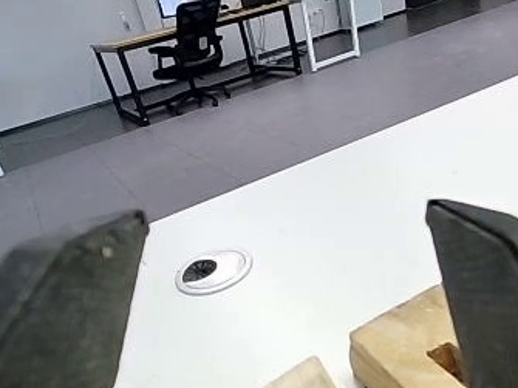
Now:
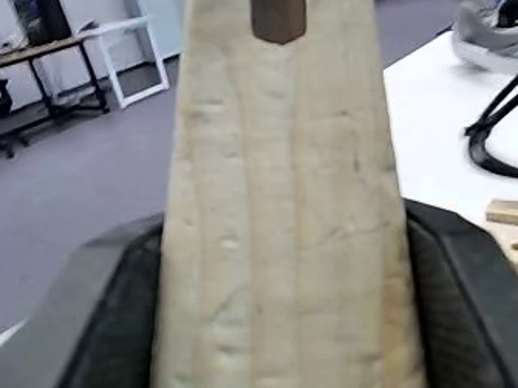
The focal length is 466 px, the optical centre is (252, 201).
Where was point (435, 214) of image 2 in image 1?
on the gripper
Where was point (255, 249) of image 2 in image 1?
out of view
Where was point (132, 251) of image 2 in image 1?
on the gripper
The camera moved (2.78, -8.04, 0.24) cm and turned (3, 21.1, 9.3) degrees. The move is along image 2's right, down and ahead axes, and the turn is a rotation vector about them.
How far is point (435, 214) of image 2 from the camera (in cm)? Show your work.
Same point in image 1: it moves with the camera, so can't triangulate
Estimated depth ≈ 7.7 cm
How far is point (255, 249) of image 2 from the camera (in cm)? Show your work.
Same point in image 1: out of view, so can't triangulate
Estimated depth ≈ 7.5 cm
